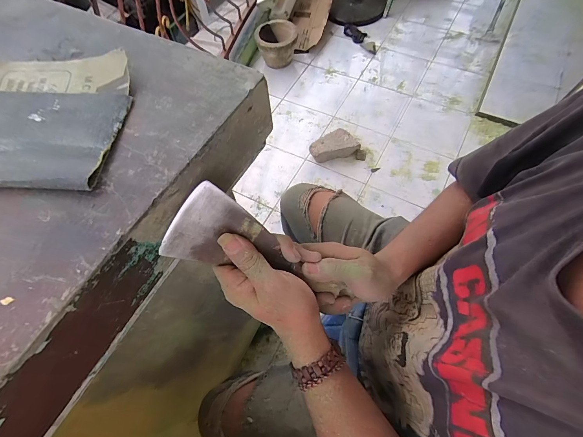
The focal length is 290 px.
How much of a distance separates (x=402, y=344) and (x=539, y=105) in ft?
6.067

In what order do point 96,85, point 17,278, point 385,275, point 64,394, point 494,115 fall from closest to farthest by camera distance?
1. point 17,278
2. point 64,394
3. point 96,85
4. point 385,275
5. point 494,115

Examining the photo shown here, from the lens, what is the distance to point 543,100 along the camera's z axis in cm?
155.6

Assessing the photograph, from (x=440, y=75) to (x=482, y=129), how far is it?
1.426 feet

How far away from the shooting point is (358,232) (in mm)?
549

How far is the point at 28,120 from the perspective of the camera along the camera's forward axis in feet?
0.740

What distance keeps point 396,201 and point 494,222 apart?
102.9 centimetres

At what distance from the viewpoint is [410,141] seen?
139.9 centimetres

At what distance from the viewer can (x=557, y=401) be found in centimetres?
15.7

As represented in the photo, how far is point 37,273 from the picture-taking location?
174 millimetres

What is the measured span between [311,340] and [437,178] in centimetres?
126.4

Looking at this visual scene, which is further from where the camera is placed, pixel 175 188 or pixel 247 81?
pixel 247 81

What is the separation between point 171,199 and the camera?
21.1 cm

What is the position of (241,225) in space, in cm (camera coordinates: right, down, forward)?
(-4.2, 0.6, 24.4)

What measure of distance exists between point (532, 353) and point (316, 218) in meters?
0.425

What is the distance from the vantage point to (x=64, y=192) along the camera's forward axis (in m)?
0.197

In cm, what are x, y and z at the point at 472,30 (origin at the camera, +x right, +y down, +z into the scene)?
(113.9, -118.5, 186.4)

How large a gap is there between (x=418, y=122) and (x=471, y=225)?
53.17 inches

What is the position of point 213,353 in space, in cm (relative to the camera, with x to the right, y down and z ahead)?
(-17.4, 29.9, 63.1)

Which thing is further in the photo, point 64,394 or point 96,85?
point 96,85

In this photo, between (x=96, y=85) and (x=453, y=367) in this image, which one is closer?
(x=453, y=367)

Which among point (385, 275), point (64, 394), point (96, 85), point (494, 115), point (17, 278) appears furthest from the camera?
point (494, 115)

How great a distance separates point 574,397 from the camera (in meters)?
0.152
